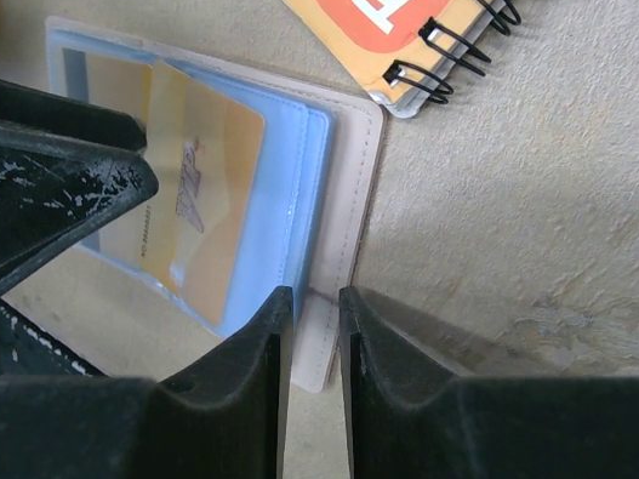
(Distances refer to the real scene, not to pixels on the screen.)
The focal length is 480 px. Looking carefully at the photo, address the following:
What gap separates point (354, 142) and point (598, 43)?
6.2 centimetres

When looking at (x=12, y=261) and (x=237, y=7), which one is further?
(x=237, y=7)

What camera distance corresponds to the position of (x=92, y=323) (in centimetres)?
26.2

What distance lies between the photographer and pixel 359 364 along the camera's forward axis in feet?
0.295

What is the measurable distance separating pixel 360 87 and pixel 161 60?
3.16 inches

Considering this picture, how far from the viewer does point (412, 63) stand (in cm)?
11.1

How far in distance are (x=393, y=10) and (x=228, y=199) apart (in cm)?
8.4

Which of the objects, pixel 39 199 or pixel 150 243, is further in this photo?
pixel 150 243

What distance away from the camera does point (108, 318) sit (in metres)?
0.251

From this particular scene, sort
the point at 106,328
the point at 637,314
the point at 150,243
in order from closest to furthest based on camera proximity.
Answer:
the point at 637,314, the point at 150,243, the point at 106,328

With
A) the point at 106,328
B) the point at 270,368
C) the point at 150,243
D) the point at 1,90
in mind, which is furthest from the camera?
the point at 106,328

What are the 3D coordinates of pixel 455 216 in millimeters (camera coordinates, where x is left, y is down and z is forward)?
(-36, -6, 128)

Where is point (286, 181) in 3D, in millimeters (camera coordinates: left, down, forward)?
(10, -18, 147)

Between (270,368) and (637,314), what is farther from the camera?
(637,314)

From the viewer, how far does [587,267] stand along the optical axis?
11.3 cm

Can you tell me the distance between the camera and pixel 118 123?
172 millimetres

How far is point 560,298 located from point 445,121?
0.175ft

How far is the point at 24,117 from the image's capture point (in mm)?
158

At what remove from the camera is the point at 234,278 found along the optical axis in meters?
0.175

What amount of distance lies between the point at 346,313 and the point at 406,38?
0.068 metres

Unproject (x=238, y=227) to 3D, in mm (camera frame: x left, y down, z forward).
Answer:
(28, -4, 166)

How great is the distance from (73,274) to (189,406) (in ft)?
0.813

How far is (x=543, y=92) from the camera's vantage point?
4.24 inches
